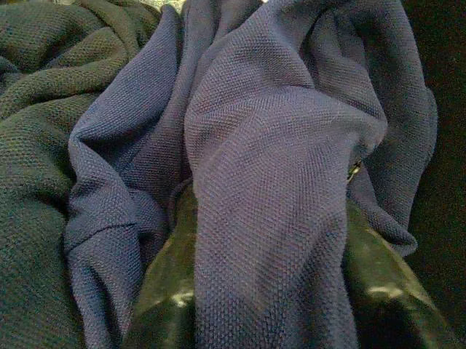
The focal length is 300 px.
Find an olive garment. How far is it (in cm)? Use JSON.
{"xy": [62, 52], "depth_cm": 9.8}
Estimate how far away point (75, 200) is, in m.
0.077
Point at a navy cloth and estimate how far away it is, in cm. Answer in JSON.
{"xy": [292, 91], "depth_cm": 7.9}
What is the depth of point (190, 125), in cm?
7.6
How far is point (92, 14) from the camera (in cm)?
10.4
